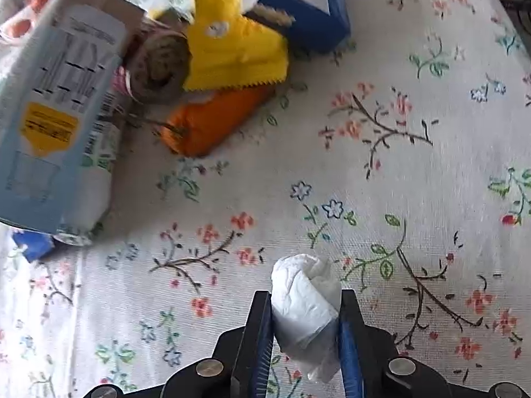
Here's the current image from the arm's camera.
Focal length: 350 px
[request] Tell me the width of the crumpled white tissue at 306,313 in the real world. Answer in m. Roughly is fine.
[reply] 0.02 m wide.
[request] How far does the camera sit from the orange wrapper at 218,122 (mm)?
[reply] It's about 174 mm away.
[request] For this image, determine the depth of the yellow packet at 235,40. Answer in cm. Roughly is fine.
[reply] Around 19 cm.
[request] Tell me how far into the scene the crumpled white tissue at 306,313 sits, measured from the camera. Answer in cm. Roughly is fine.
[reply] Depth: 10 cm.
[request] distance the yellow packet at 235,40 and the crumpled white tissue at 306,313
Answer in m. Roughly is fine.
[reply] Somewhere around 0.16 m.
